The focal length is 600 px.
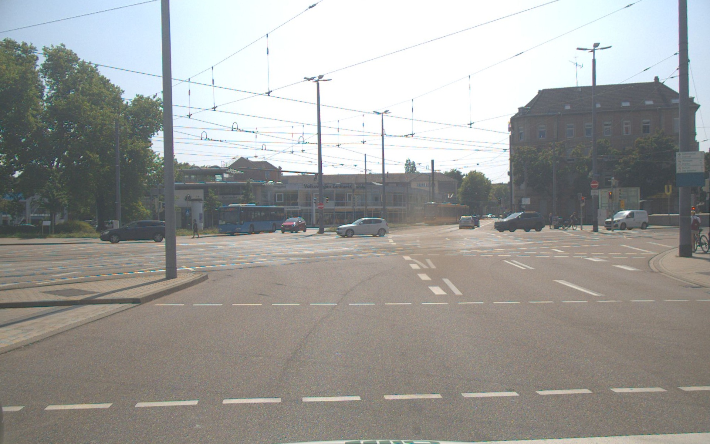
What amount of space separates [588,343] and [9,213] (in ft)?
242

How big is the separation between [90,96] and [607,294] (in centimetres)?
7021

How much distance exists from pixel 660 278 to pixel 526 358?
10.9m

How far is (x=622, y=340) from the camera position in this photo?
25.2 feet

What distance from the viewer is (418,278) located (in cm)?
1569

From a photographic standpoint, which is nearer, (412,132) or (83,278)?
(83,278)

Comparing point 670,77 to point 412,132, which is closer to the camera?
point 670,77

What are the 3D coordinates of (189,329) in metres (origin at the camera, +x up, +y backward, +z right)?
(-1.49, -8.40, -2.41)

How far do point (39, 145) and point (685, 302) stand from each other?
63295 mm

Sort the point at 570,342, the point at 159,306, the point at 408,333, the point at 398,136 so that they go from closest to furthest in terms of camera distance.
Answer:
the point at 570,342 < the point at 408,333 < the point at 159,306 < the point at 398,136

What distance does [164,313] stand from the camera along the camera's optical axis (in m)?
9.85

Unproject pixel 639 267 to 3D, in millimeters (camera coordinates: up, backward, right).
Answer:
(-1467, -18820, 8789)

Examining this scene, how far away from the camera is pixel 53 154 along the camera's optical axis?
62.9 m

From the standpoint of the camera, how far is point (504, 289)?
13.3 meters

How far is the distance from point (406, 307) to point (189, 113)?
16570 mm

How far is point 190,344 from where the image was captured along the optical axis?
24.1ft

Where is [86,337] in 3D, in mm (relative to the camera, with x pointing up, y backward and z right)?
(-1467, -7693, -3532)

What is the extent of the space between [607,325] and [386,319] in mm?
3305

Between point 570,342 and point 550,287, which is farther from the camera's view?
point 550,287

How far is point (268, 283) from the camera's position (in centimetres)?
1410

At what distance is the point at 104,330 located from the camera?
322 inches

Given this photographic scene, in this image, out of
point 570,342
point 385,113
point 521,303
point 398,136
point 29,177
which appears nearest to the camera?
point 570,342

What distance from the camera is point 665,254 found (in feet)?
77.1
